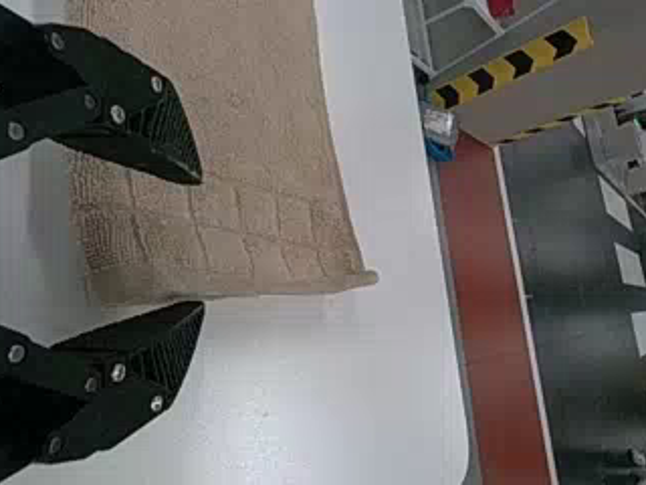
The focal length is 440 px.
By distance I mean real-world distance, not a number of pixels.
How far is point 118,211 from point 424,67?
88.30 inches

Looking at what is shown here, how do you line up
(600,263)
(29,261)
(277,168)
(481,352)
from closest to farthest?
1. (29,261)
2. (277,168)
3. (481,352)
4. (600,263)

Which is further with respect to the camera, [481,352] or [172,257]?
[481,352]

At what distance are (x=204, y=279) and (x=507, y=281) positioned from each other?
2.660m

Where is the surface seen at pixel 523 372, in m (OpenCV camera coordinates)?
(1.175, 0.762, 2.471)

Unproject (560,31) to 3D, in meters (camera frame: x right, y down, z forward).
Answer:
(1.028, -0.916, 1.806)

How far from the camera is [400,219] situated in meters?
0.383

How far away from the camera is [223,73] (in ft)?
0.884

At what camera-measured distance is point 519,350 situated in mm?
2511

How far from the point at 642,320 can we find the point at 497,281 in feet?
16.163

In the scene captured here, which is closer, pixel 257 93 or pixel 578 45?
pixel 257 93

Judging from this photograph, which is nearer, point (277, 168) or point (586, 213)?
point (277, 168)

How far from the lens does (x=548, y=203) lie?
11.880 feet

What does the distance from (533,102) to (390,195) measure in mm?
2280

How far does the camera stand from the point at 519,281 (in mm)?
2743

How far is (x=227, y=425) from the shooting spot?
0.747ft

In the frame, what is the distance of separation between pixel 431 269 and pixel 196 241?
23.6cm

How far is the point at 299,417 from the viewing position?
0.853ft

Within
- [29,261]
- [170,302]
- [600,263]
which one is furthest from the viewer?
[600,263]

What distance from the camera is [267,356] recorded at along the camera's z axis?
0.254 meters

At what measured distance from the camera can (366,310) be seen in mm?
324

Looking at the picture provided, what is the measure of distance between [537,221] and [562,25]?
178.8cm

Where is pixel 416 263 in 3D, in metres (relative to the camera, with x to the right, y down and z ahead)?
(0.084, 0.019, 0.384)
